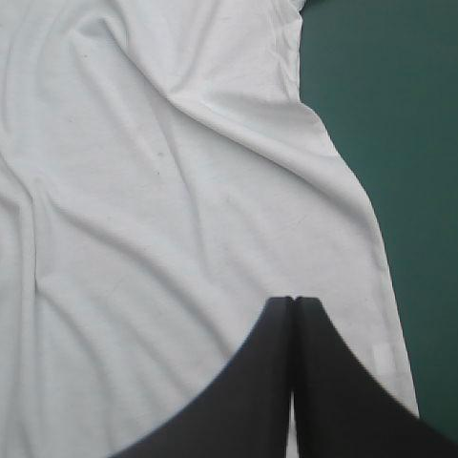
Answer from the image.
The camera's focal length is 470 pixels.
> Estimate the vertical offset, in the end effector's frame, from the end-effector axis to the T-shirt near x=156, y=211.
down: 5.1 cm
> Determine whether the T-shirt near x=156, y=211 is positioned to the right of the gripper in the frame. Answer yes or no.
no
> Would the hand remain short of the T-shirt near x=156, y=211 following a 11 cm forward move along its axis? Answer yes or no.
yes
